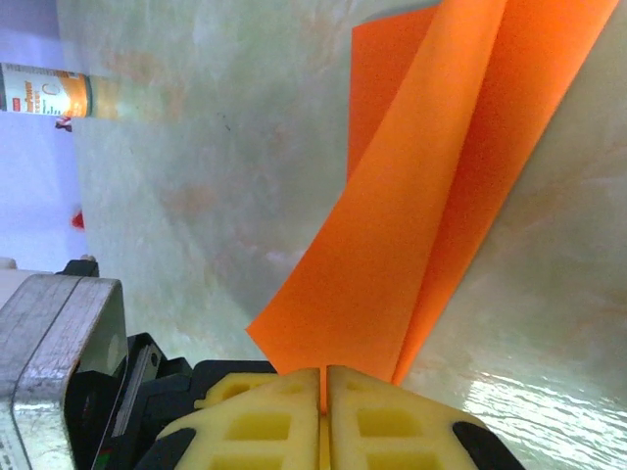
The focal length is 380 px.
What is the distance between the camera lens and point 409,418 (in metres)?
0.069

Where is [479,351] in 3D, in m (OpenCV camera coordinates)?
(0.049, 0.035, 0.114)

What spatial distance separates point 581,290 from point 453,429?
2.19 inches

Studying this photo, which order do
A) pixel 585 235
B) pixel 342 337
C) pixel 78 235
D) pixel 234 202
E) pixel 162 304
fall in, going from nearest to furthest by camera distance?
pixel 585 235, pixel 342 337, pixel 234 202, pixel 162 304, pixel 78 235

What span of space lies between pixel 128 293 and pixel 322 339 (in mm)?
339

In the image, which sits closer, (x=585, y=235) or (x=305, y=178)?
(x=585, y=235)

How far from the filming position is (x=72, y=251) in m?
0.662

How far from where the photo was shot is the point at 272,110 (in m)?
0.182

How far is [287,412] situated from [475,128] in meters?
0.089

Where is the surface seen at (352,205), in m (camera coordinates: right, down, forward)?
(0.013, -0.011, 0.137)

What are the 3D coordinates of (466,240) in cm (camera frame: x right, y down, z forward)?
(4.5, 0.1, 11.3)

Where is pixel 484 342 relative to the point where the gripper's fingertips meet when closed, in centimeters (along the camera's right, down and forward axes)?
(4.8, -0.5, 2.0)

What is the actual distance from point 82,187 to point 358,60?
0.577 metres

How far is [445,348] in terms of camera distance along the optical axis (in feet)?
0.404

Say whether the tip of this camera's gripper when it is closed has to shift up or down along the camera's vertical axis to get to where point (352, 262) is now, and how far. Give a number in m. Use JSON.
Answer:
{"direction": "up", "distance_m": 0.026}

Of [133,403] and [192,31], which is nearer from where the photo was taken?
[133,403]

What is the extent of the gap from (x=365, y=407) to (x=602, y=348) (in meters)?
0.063

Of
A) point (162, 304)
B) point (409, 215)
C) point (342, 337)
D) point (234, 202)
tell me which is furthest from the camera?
point (162, 304)

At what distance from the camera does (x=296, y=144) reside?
6.73 inches

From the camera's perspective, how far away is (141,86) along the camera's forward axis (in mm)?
323

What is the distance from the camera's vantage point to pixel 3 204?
60.4cm

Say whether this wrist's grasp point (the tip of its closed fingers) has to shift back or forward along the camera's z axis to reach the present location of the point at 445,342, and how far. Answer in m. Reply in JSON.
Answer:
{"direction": "forward", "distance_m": 0.030}

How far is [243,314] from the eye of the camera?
225mm

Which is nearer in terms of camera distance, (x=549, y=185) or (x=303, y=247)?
(x=549, y=185)

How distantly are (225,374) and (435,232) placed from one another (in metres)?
0.097

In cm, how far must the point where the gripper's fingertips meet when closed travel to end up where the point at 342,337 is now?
6.7

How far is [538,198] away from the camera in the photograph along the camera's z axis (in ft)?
0.320
